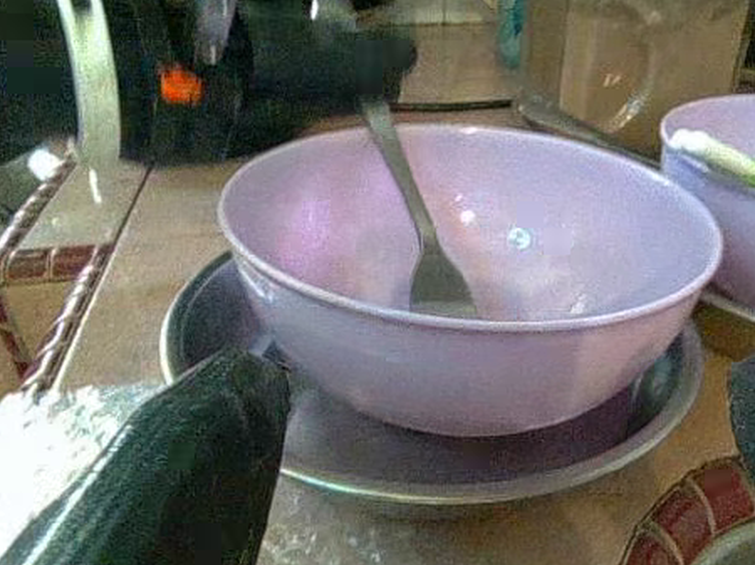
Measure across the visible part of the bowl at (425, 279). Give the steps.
Physical span ≈ 11.4 cm
Opposite edges: (242, 279), (708, 279)
Span in the image = 708 - 242 = 466 px
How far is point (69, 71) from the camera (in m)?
0.18
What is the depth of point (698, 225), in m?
0.20
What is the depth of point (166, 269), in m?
0.30
